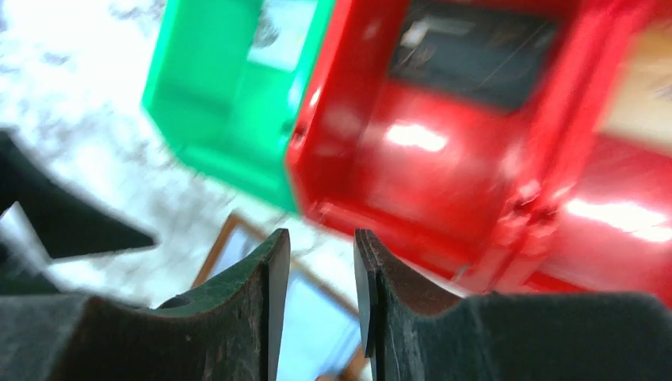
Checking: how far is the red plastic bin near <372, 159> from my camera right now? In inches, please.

9.8

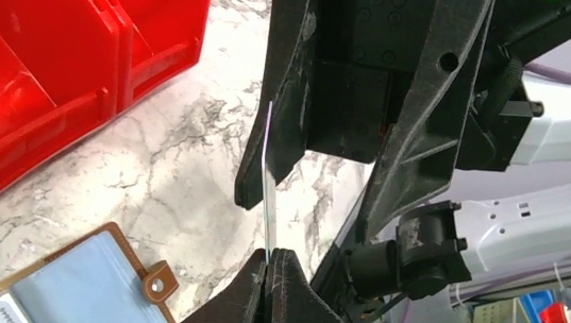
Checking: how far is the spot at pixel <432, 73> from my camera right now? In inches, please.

7.5

